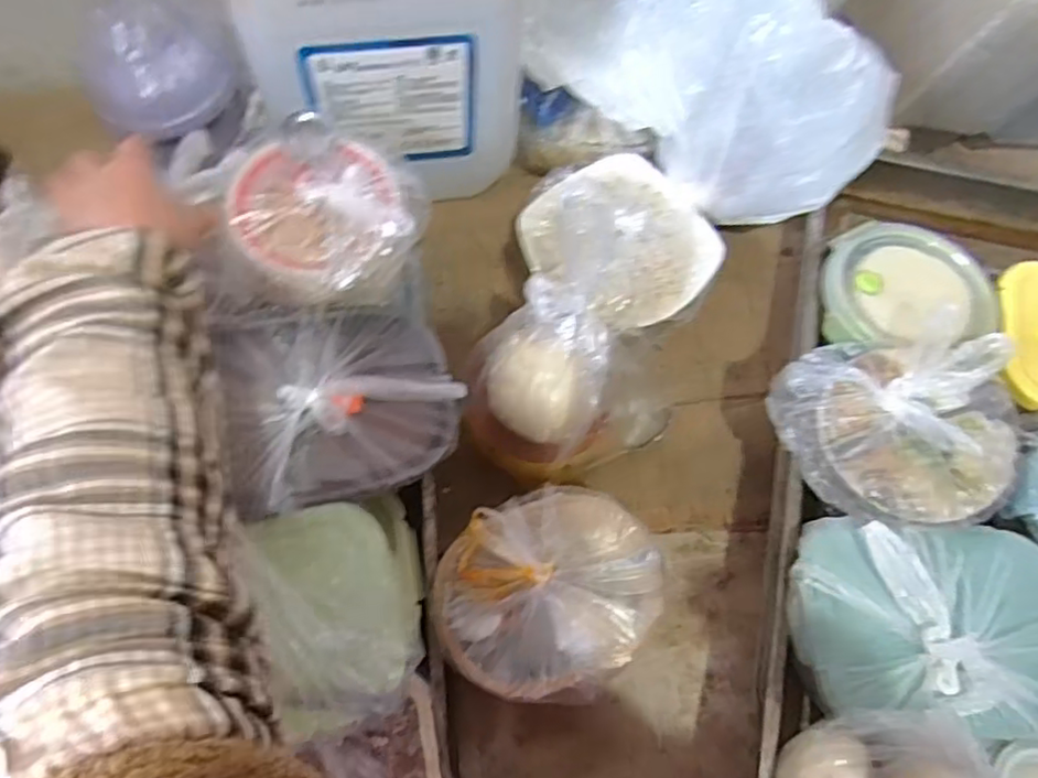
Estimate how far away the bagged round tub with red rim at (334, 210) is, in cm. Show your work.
Edge pixels: (221, 210), (423, 210)
True size ≈ 15.1 cm
Size in pixels = 423 − 221 = 202 px
Focal length ≈ 690 px
Distance from the camera = focal length × true size ÷ size in pixels = 690 × 15.1 ÷ 202 = 51.6 cm
